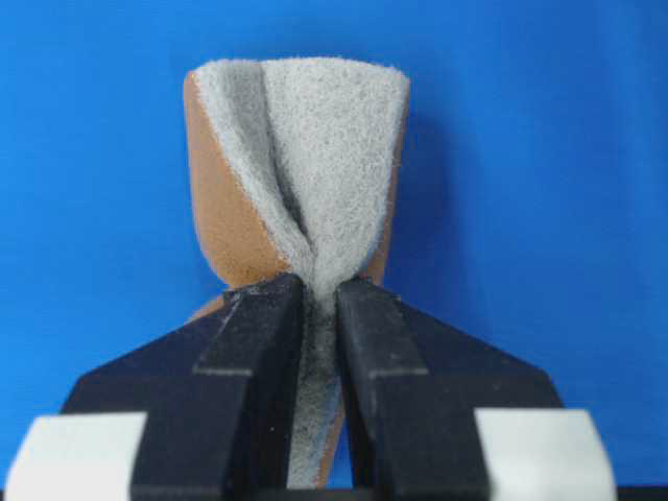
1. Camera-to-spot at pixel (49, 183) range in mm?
179
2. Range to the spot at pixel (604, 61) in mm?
192
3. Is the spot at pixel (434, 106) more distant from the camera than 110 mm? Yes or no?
yes
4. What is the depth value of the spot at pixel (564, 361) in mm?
183
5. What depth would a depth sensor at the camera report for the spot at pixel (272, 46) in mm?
187
